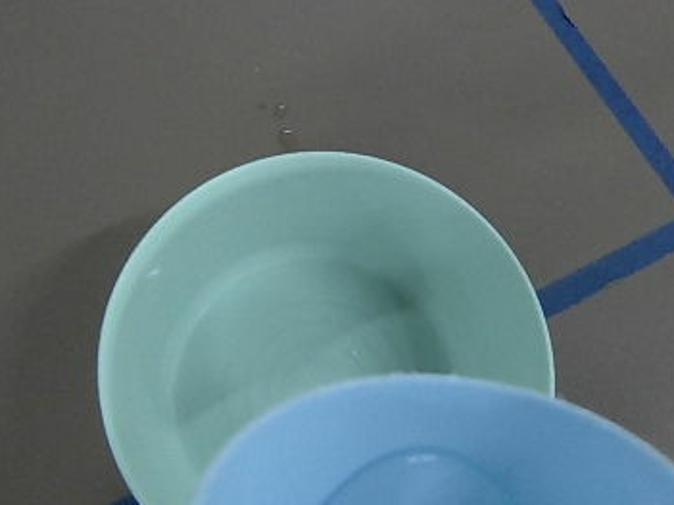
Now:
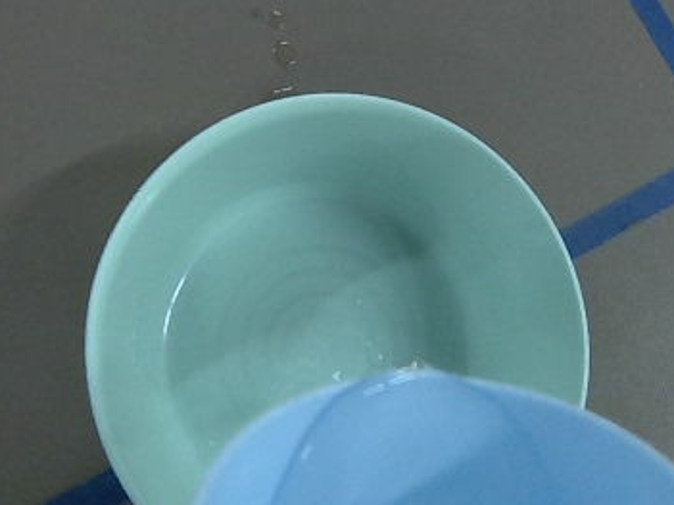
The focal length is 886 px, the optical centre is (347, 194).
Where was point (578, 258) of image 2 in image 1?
[558, 311]
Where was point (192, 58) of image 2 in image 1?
[207, 144]
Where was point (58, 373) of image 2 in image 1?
[79, 413]
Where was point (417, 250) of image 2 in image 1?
[407, 304]
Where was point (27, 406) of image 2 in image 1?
[51, 441]
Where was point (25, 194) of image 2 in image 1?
[59, 258]
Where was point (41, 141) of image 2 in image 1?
[74, 213]
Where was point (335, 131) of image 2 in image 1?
[323, 189]
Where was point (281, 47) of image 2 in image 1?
[284, 134]
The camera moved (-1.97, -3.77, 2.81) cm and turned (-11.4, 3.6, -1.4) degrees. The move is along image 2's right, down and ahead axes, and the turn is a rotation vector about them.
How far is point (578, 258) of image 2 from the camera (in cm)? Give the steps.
Same point in image 1: (558, 311)
Lens distortion: small
With the camera's turn undone = (558, 311) rotated by (11.4, -3.6, 1.4) degrees = (498, 138)
Parallax in y = 138 − 258 = -120 px
Pixels from centre = 138 − 194 = -56 px
Depth = (focal length × move down − pixels from centre × move ahead) / parallax = (886 × (-3.77) − (-56) × 2.81) / (-120) = (-3340.22 − (-157.36)) / (-120) = -3182.86 / (-120) = 26.5 cm
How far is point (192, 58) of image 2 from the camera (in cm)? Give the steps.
Same point in image 1: (207, 144)
Lens distortion: small
With the camera's turn undone = (207, 144) rotated by (11.4, -3.6, 1.4) degrees = (147, -43)
Parallax in y = -43 − 58 = -101 px
Pixels from centre = -43 − 194 = -237 px
Depth = (focal length × move down − pixels from centre × move ahead) / parallax = (886 × (-3.77) − (-237) × 2.81) / (-101) = (-3340.22 − (-665.97)) / (-101) = -2674.25 / (-101) = 26.5 cm
